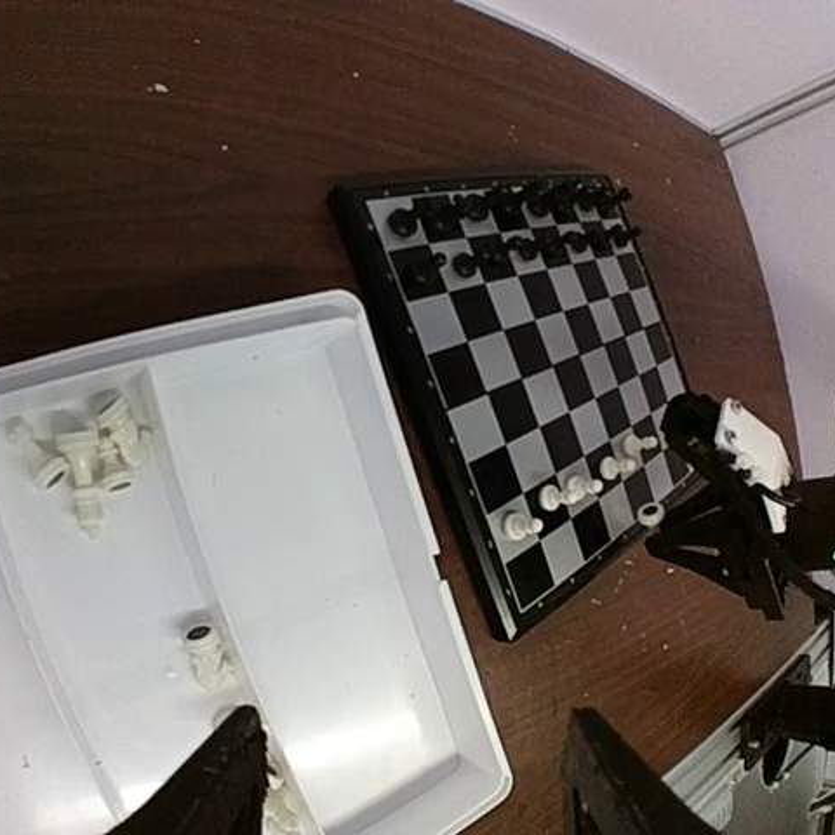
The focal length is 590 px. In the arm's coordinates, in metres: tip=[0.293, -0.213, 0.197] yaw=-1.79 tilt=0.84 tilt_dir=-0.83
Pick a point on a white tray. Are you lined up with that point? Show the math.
White tray: at (21, 691)
Going straight down, the gripper lands at: (201, 629)
Error right in the image ≈ -0.081 m
Error up in the image ≈ -0.033 m
Image right, in the arm's axes = (cos(yaw), sin(yaw)) = (cos(-1.79), sin(-1.79)) = (-0.217, -0.976)
Image up, in the arm's axes = (-sin(yaw), cos(yaw)) = (0.976, -0.217)
Move = error right × image right + error up × image up = -0.081 × (-0.217, -0.976) + (-0.033) × (0.976, -0.217) = (-0.015, 0.086) m
Target = tip + move = (0.293, -0.213) + (-0.015, 0.086) = (0.278, -0.127) m
Distance to move = √((-0.015)² + 0.086²) = 0.087 m
Lined up (within 0.02 m)? 0.087 ≥ 0.02, so no
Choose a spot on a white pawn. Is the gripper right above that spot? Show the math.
White pawn: at (521, 526)
Going straight down, the gripper lands at: (201, 629)
Error right in the image ≈ 0.179 m
Error up in the image ≈ 0.055 m
Image right, in the arm's axes = (cos(yaw), sin(yaw)) = (cos(-1.79), sin(-1.79)) = (-0.217, -0.976)
Image up, in the arm's axes = (-sin(yaw), cos(yaw)) = (0.976, -0.217)
Move = error right × image right + error up × image up = 0.179 × (-0.217, -0.976) + 0.055 × (0.976, -0.217) = (0.015, -0.187) m
Target = tip + move = (0.293, -0.213) + (0.015, -0.187) = (0.308, -0.400) m
Distance to move = √(0.015² + (-0.187)²) = 0.188 m
Lined up (within 0.02 m)? 0.188 ≥ 0.02, so no
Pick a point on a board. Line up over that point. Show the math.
Board: at (531, 360)
Going straight down, the gripper lands at: (201, 629)
Error right in the image ≈ 0.194 m
Error up in the image ≈ 0.161 m
Image right, in the arm's axes = (cos(yaw), sin(yaw)) = (cos(-1.79), sin(-1.79)) = (-0.217, -0.976)
Image up, in the arm's axes = (-sin(yaw), cos(yaw)) = (0.976, -0.217)
Move = error right × image right + error up × image up = 0.194 × (-0.217, -0.976) + 0.161 × (0.976, -0.217) = (0.115, -0.224) m
Target = tip + move = (0.293, -0.213) + (0.115, -0.224) = (0.408, -0.437) m
Distance to move = √(0.115² + (-0.224)²) = 0.252 m
Lined up before moving (within 0.02 m)? 0.252 ≥ 0.02, so no
